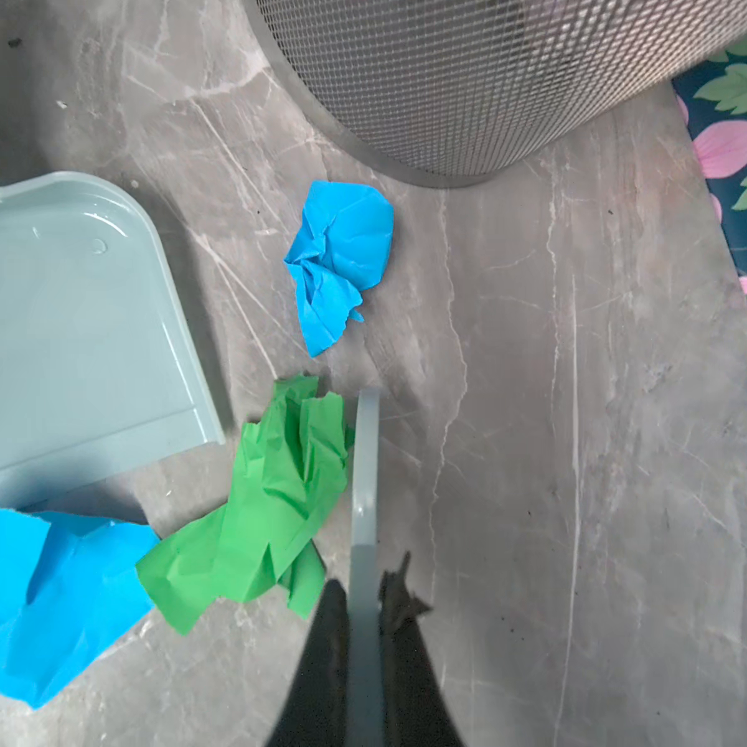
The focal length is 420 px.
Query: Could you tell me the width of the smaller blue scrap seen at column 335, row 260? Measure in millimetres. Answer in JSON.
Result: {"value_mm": 47}
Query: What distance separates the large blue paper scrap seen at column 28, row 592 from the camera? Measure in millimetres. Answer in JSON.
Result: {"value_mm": 156}
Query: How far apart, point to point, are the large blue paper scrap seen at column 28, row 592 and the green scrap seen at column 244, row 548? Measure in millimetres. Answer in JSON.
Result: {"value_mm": 79}
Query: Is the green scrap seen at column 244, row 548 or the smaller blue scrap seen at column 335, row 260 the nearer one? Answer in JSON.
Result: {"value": "green scrap"}
